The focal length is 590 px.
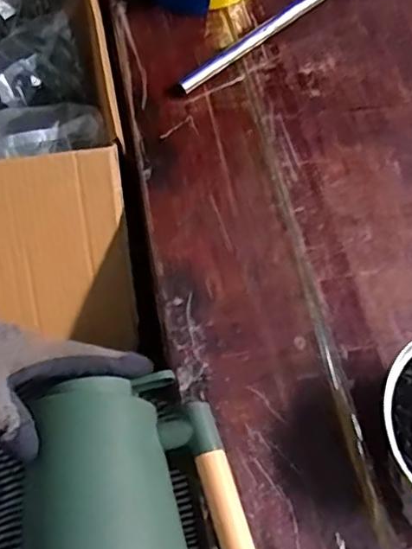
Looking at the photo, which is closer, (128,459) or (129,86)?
(128,459)

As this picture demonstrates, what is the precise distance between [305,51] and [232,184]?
0.20m

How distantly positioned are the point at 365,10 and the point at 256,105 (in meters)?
0.20

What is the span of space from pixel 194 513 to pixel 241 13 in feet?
1.74

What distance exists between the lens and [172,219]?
536 millimetres

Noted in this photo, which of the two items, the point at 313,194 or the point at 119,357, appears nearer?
the point at 119,357

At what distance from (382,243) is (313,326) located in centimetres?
10.9

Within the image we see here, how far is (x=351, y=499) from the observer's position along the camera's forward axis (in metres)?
0.44

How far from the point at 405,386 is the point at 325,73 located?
1.154ft

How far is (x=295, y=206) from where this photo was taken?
0.56m

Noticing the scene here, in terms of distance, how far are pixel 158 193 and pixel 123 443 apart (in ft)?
0.79

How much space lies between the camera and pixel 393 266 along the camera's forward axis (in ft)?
1.76

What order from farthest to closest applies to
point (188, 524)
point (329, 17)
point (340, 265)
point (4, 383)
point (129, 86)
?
point (329, 17) > point (129, 86) > point (340, 265) > point (188, 524) > point (4, 383)

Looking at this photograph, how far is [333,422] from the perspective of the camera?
1.523ft

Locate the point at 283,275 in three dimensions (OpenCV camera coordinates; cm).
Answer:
(6.7, 0.1, 52.2)

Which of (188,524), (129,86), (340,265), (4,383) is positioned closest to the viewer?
(4,383)

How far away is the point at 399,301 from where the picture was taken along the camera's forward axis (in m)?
0.52

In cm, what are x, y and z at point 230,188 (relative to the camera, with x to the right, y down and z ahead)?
(2.2, -8.0, 55.7)

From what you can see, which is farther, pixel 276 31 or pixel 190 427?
pixel 276 31

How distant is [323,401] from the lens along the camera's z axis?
471 millimetres

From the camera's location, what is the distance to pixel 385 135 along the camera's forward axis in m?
0.60

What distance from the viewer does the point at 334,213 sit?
556mm

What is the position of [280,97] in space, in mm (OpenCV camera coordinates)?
(75, -181, 614)
